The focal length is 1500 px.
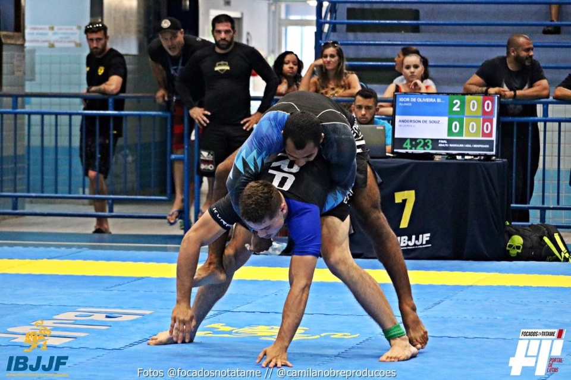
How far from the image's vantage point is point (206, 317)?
32.2 feet

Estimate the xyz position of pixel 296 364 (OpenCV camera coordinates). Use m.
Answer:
(0.06, 0.89, 7.59)

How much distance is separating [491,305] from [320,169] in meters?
3.32

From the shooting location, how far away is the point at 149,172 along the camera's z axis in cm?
2136

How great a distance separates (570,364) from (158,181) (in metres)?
15.2

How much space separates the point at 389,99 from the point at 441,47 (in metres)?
5.94

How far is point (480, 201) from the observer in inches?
530

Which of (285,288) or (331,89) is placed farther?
(331,89)

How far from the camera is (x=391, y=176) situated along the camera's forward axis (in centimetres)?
1344

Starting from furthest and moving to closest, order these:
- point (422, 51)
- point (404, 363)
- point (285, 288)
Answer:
point (422, 51), point (285, 288), point (404, 363)

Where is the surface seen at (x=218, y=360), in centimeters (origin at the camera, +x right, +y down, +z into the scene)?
(-35, 88, 775)

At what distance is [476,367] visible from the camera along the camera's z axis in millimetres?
7604

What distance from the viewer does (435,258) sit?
13.7 metres

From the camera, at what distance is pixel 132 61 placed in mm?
21157

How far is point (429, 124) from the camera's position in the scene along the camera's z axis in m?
13.6

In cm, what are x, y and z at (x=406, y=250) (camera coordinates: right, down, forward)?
(110, 55, 1363)

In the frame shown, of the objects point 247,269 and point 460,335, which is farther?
point 247,269

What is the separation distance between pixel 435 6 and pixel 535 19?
140 centimetres

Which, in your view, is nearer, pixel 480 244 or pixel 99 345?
pixel 99 345

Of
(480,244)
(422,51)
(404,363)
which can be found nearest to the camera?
(404,363)

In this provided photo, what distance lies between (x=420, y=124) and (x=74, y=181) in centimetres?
852

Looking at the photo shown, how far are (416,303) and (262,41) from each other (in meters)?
25.2

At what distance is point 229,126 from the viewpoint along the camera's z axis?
557 inches
